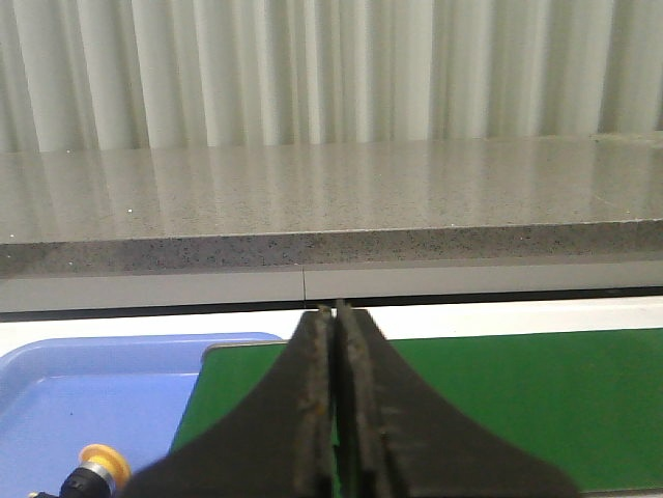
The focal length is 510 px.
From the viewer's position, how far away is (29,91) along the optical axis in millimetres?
1086

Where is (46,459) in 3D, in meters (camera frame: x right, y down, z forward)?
(-0.215, 0.175, 0.384)

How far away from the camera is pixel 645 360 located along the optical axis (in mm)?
357

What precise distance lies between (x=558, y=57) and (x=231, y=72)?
2.228 ft

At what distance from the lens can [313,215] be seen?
63.0cm

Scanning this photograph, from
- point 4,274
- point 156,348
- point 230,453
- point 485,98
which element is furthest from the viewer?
point 485,98

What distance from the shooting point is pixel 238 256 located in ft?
1.891

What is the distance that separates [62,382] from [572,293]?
54.9 centimetres

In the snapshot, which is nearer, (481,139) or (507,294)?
(507,294)

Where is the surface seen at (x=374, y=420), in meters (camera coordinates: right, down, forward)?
(0.006, 0.027, 0.070)

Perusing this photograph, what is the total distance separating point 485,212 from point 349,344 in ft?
1.806

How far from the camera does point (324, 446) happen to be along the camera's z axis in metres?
0.069

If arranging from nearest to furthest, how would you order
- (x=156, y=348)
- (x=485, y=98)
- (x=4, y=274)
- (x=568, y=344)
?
(x=568, y=344) < (x=156, y=348) < (x=4, y=274) < (x=485, y=98)

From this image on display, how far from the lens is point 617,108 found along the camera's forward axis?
3.514ft

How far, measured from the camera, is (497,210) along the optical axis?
61.9 centimetres

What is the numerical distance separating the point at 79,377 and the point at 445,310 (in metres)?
0.382

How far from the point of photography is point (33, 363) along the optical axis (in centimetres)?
47.2

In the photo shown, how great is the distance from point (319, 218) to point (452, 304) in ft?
0.612

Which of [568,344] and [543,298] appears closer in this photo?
[568,344]

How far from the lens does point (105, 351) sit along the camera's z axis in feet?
1.565

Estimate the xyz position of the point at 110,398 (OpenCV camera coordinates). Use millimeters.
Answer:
(-194, 151, 448)

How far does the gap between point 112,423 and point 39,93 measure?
92.3 centimetres

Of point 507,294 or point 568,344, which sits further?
point 507,294
